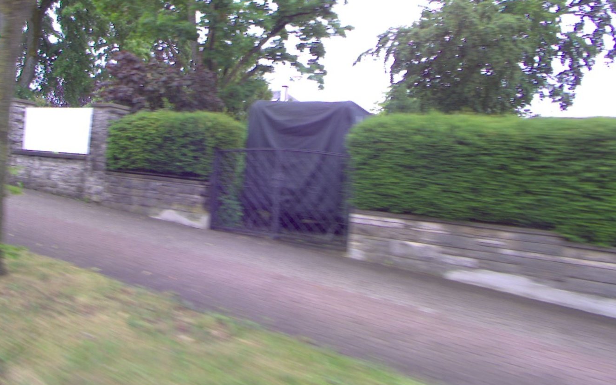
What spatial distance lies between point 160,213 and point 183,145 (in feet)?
4.60

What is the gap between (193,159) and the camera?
8.62m

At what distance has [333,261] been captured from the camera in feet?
22.7

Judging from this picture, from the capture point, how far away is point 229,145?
8.76 meters

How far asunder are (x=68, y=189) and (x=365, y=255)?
7117 mm

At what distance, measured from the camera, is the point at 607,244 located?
5.83 m

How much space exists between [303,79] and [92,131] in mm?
6574

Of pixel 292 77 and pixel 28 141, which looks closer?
pixel 28 141

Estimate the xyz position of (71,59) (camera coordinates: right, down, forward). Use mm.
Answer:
(-11829, -6401, 21694)

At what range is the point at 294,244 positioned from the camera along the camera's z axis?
7831 mm

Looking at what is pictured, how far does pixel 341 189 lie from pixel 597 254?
11.9 ft

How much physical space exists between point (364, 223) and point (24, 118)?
940 centimetres

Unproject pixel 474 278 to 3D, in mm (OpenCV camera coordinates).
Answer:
(2249, 1123, 6525)

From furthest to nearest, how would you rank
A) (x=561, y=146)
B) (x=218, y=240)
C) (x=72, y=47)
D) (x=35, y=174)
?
(x=72, y=47) → (x=35, y=174) → (x=218, y=240) → (x=561, y=146)

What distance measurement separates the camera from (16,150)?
437 inches

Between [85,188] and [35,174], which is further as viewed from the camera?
[35,174]

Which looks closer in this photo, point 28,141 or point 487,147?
point 487,147

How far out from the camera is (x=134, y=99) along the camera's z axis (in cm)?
1060

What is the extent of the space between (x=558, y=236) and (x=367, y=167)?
8.51ft

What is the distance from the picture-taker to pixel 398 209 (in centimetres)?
691

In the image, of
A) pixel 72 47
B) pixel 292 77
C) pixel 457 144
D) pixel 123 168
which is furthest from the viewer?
pixel 72 47

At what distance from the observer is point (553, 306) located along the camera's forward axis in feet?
19.6

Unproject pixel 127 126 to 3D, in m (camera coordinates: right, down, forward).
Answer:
(-3.83, -1.34, 9.36)
